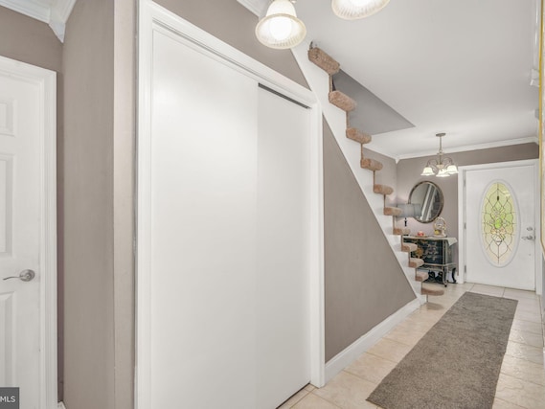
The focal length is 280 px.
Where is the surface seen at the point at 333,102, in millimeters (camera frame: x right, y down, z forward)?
(484, -810, 2260)

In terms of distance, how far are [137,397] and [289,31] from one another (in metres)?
1.58

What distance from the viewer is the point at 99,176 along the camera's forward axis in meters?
1.14

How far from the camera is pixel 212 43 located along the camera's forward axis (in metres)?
1.32

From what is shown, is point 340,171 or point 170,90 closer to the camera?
point 170,90

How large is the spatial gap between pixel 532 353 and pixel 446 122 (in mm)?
2719

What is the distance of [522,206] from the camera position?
15.2ft

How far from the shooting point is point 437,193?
215 inches

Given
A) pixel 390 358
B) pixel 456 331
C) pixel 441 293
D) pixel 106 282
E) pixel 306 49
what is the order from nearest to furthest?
pixel 106 282 < pixel 306 49 < pixel 390 358 < pixel 456 331 < pixel 441 293

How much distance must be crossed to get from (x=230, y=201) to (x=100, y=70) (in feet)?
2.62

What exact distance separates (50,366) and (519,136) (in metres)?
6.27

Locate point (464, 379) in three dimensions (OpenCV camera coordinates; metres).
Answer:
(1.41, 1.29, 2.13)

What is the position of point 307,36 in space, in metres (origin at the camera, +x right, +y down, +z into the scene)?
(0.25, -1.19, 2.00)

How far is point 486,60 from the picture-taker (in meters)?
2.36

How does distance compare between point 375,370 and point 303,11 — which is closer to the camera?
point 303,11

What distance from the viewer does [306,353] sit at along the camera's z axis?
6.53 feet

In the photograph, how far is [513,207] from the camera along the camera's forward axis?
4.72m

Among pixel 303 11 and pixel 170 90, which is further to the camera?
pixel 303 11

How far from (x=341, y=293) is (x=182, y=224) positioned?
5.02ft

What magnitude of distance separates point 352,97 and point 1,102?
9.94 ft

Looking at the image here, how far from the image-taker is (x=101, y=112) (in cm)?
113

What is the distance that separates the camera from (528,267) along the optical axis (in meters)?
4.61

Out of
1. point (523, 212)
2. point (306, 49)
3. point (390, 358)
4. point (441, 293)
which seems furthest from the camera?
point (523, 212)
